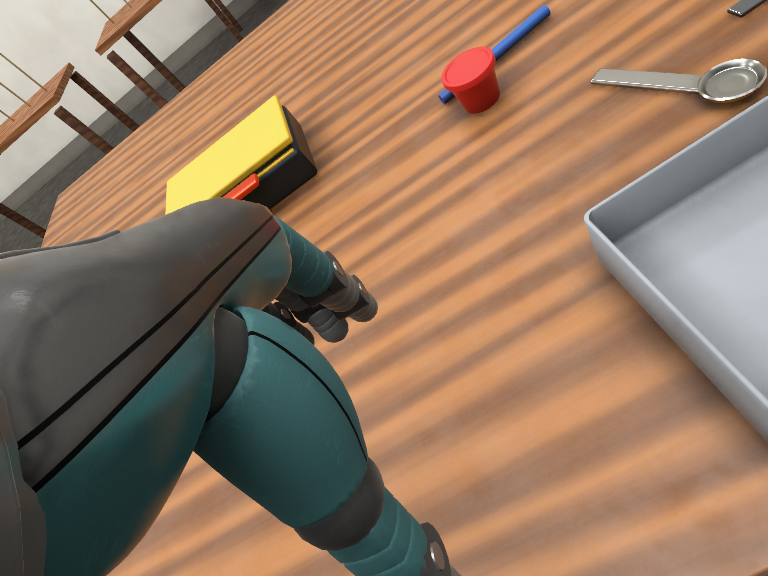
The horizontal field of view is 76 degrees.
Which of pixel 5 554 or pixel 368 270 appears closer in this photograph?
pixel 5 554

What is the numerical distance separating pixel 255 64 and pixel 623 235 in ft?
3.373

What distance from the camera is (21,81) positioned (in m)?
4.283

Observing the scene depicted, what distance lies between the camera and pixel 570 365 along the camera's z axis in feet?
1.303

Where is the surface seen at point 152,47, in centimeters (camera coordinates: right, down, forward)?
(-207.7, -215.8, 438.7)

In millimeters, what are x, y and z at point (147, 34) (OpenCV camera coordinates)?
(-2084, -2234, 4310)

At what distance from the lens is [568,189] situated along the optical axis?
491 millimetres

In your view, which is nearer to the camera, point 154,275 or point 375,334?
point 154,275

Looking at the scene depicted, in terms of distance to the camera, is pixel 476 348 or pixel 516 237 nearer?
pixel 476 348

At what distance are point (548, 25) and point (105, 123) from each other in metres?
5.120

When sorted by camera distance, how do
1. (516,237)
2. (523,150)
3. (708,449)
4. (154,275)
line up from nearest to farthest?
(154,275) → (708,449) → (516,237) → (523,150)

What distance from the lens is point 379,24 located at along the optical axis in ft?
3.033

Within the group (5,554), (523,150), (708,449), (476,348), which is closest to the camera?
(5,554)

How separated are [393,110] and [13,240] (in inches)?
197.04

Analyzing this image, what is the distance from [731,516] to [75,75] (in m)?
3.971

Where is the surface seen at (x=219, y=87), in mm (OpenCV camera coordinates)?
(-409, -499, 1216)

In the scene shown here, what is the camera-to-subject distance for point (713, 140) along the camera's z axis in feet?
1.233

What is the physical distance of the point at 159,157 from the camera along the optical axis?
1.176 meters

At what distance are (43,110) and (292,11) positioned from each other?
2.370m

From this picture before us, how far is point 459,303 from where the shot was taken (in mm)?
488

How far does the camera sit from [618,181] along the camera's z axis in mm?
465

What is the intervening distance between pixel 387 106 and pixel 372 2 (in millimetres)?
388

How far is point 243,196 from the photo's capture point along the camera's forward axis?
2.331 feet
